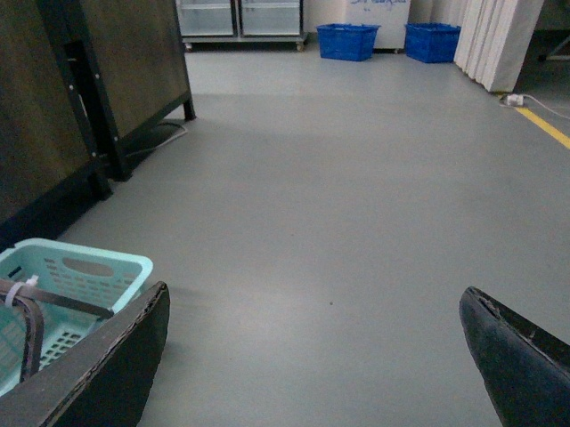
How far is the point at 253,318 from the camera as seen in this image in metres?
0.764

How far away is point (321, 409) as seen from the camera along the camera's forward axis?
1.962 feet

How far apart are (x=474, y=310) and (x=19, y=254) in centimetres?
79.6

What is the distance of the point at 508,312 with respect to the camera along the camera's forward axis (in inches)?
3.38

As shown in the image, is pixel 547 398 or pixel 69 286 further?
pixel 69 286

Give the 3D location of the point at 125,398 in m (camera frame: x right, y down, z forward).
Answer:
(-0.035, 0.040, 0.077)

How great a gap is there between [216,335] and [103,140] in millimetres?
855

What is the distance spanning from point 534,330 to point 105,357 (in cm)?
9.2

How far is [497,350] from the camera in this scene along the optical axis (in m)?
0.084

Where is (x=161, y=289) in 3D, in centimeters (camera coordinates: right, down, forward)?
(-3.2, 1.9, 9.3)

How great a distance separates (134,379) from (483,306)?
87mm

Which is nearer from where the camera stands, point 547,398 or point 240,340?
point 547,398

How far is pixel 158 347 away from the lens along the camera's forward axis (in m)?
0.092

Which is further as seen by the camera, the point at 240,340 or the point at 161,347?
the point at 240,340

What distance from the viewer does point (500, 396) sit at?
0.276ft

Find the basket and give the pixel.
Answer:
(81, 268)

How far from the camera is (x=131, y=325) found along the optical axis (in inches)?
3.12

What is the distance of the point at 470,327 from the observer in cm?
9.4
